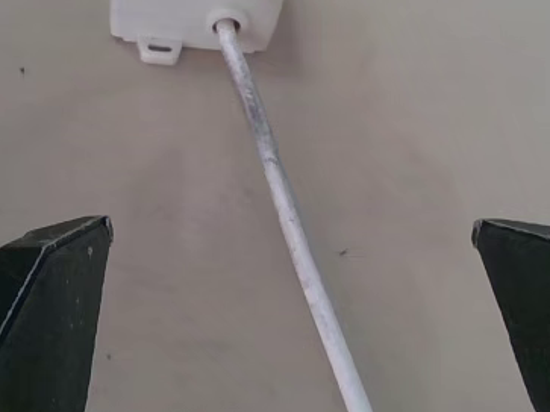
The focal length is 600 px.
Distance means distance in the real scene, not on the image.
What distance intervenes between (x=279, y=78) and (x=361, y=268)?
0.082 meters

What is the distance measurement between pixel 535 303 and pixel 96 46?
0.596 ft

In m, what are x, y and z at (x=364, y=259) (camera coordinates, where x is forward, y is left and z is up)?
(0.202, -0.030, -0.018)

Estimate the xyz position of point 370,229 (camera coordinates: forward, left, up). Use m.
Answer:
(0.211, -0.033, -0.008)

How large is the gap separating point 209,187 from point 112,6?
0.067m

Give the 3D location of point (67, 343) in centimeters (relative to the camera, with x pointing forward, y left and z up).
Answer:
(8.1, 2.8, -1.9)

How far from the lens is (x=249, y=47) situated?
0.690 feet

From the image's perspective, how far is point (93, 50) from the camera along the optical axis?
8.54 inches

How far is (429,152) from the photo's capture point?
9.42 inches

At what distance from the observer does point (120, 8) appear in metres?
0.186

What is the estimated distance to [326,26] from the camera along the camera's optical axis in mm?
254

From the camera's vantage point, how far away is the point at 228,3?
0.634 ft

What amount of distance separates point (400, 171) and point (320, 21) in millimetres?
76

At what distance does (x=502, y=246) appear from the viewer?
100 mm

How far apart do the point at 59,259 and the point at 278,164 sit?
11.5 cm

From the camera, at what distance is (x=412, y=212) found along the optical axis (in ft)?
0.726

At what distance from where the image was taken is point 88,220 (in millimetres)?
97

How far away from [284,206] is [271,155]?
18mm
